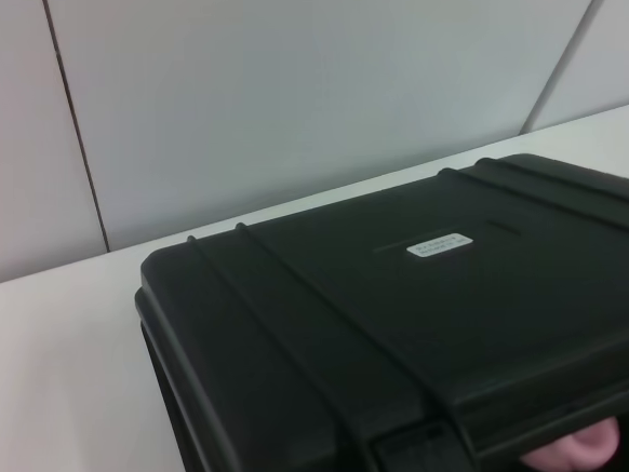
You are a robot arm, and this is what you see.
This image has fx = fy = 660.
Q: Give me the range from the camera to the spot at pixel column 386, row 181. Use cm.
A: Its depth is about 65.7 cm.
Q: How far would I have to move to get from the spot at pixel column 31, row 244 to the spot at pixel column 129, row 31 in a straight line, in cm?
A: Around 20.7 cm, point to point.
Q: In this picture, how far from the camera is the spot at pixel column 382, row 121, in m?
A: 0.607 m or so.
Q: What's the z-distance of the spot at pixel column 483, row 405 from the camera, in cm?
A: Looks like 24.4 cm.
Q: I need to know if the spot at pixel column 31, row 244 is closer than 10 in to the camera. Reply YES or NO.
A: NO
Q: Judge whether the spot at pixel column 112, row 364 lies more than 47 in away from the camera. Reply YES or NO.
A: NO
